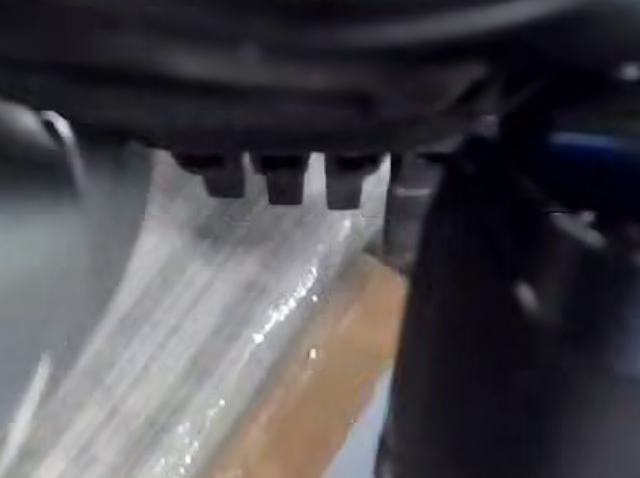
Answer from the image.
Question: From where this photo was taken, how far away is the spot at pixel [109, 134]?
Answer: about 7.5 centimeters

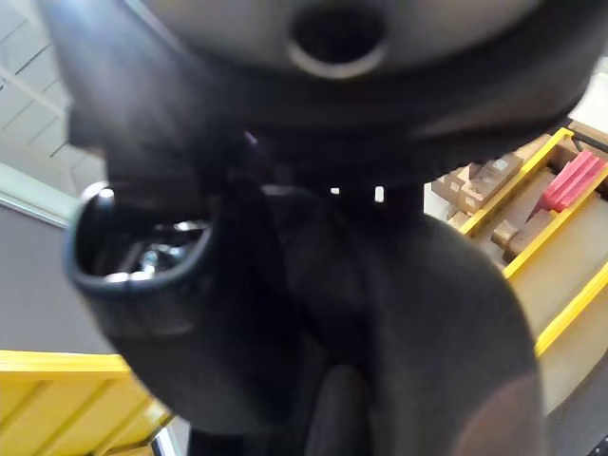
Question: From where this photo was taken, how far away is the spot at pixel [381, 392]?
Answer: about 6.7 centimeters

